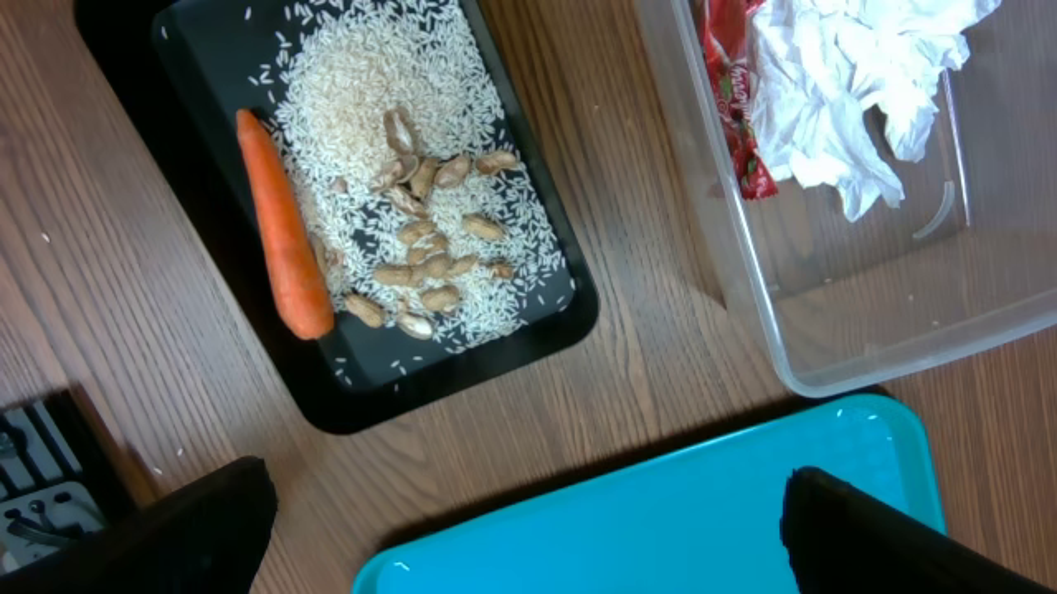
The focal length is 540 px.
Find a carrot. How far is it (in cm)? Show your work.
Location: (299, 287)
Edge pixels: (239, 111), (315, 337)
Size in the image = √((315 - 239)² + (337 - 111)²) = 238 px
True size ≈ 13.4 cm
Depth = focal length × true size / size in the image = 540 × 13.4 / 238 = 30.4 cm
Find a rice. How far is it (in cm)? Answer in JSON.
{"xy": [387, 56], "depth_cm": 29.6}
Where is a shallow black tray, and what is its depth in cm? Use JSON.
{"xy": [189, 134], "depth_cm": 30.2}
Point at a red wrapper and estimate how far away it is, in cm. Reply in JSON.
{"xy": [732, 104], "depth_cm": 27.2}
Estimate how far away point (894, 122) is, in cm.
30.1
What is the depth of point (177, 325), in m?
0.34
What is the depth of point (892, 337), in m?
0.36
